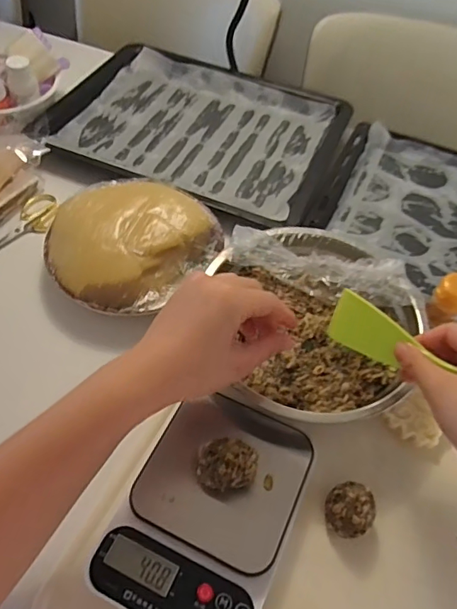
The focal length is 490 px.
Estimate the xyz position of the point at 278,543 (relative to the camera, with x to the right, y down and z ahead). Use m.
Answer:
(0.038, 0.180, 0.365)

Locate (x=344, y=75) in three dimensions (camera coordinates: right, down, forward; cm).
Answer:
(19.9, -39.6, 83.8)

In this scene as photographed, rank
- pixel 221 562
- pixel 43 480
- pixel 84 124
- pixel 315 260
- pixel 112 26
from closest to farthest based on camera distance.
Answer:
pixel 43 480 < pixel 221 562 < pixel 315 260 < pixel 84 124 < pixel 112 26

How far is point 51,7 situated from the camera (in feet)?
3.41

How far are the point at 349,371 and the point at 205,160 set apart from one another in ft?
1.25

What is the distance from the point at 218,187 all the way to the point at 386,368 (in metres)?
0.34

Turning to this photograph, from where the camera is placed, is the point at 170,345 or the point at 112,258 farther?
the point at 112,258

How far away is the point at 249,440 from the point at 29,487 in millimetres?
182

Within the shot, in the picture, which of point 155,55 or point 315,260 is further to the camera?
point 155,55

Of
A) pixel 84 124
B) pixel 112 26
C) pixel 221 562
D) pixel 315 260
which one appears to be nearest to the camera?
pixel 221 562

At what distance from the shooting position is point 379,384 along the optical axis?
445 mm

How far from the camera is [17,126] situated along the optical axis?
0.65m

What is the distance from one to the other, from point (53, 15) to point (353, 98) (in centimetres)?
68.4

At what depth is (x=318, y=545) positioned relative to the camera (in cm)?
39.5

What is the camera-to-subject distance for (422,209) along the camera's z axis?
0.65 metres

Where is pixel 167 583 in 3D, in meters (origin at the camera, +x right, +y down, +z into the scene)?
(-0.045, 0.207, 0.360)

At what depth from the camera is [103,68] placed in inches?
29.09

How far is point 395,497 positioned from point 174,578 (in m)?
0.20

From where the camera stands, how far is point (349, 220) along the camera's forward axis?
0.62 meters

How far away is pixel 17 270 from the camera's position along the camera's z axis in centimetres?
57.4

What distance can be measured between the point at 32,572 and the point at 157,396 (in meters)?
0.18

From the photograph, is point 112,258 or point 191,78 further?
point 191,78

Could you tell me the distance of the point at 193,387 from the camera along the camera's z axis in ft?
1.09
